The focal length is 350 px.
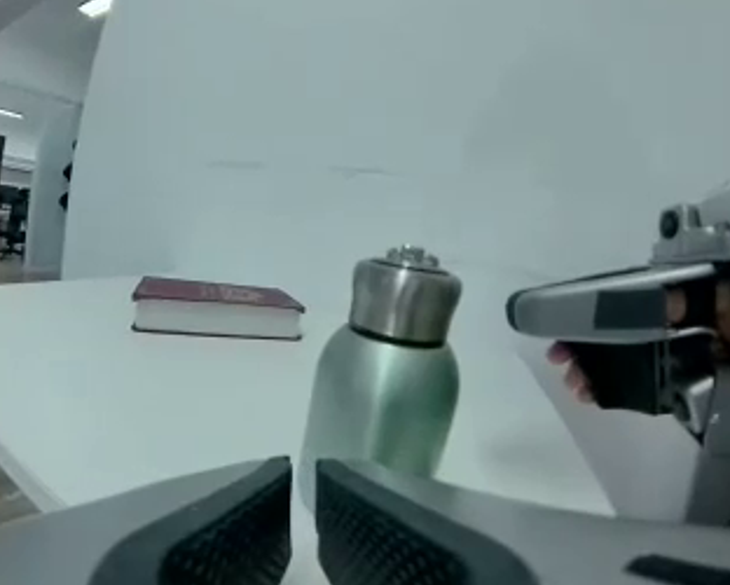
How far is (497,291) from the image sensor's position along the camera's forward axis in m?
0.648

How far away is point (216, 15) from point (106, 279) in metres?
0.755

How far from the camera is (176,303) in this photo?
0.386 meters

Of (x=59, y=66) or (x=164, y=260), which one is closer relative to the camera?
(x=164, y=260)

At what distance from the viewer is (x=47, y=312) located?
1.149 feet

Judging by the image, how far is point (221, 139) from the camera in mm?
765

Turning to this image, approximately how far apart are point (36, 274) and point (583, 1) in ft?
17.038

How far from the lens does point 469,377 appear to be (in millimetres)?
456

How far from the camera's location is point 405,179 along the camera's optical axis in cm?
67.3

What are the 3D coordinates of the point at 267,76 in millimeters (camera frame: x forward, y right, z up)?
(723, -214, 507)

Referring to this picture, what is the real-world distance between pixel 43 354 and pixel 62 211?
4.881m

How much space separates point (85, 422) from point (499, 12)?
2.961 ft

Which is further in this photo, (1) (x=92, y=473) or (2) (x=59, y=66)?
(2) (x=59, y=66)

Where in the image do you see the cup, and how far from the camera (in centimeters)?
[382, 366], 15.3 centimeters

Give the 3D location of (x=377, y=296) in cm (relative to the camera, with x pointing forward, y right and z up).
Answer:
(15.6, 0.6, -0.2)

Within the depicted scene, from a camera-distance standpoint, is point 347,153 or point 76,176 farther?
point 76,176

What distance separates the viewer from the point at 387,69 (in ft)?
2.166

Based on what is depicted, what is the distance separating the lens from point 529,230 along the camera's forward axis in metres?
0.626
